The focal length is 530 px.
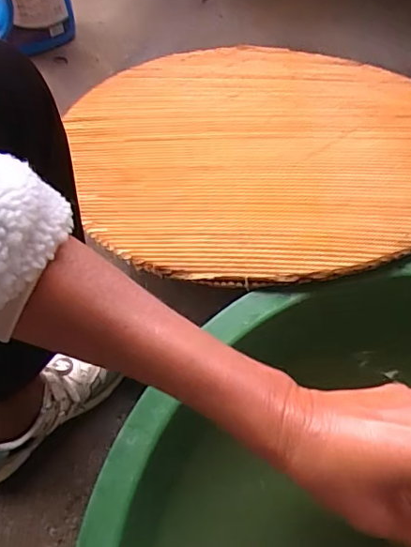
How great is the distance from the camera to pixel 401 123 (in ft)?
2.705

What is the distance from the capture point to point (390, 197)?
68.8cm

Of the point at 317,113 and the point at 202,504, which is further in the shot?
the point at 317,113

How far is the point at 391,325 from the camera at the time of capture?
0.697 meters

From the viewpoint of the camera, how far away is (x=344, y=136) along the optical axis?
0.806 metres

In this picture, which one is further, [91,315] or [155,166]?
[155,166]

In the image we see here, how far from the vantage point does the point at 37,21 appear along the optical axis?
102.5 cm

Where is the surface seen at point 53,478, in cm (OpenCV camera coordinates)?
(-19.3, 26.0, 67.9)

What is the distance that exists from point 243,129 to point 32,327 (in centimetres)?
59.5

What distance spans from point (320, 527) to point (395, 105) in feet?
2.120

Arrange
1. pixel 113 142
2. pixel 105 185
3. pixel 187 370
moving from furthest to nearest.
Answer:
1. pixel 113 142
2. pixel 105 185
3. pixel 187 370

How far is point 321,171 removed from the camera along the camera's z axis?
2.407 feet

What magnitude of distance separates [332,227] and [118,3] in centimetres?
91.3

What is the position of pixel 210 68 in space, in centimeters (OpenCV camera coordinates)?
(1.0, -38.5, 99.5)

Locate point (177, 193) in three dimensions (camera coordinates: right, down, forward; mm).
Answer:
(-38, -109, 723)

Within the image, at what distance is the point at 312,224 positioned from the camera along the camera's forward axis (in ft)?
2.178

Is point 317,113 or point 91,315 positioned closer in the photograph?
point 91,315

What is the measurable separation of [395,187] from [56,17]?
0.745 m

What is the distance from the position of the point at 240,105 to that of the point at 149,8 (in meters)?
0.531

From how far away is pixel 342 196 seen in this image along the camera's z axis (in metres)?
0.693

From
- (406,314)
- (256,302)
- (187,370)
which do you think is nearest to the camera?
(187,370)

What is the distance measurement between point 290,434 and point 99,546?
0.289m

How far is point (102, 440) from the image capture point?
69.8 cm
